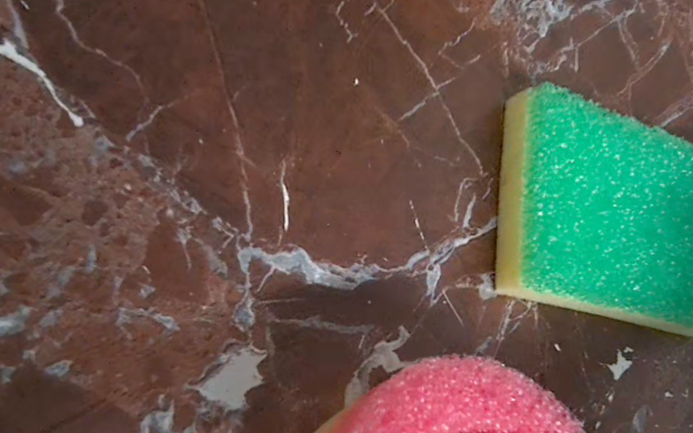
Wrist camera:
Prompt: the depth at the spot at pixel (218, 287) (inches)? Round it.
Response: Maybe 7 in.

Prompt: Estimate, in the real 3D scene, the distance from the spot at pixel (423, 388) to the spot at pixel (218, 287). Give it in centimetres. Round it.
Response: Just about 7 cm.

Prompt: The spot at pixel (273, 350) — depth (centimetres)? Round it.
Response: Maybe 18 cm.

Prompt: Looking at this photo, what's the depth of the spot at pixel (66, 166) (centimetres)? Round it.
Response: Somewhere near 17 cm.

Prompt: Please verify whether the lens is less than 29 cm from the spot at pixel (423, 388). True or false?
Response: true

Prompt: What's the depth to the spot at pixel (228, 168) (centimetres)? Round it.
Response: 18 cm from the camera.

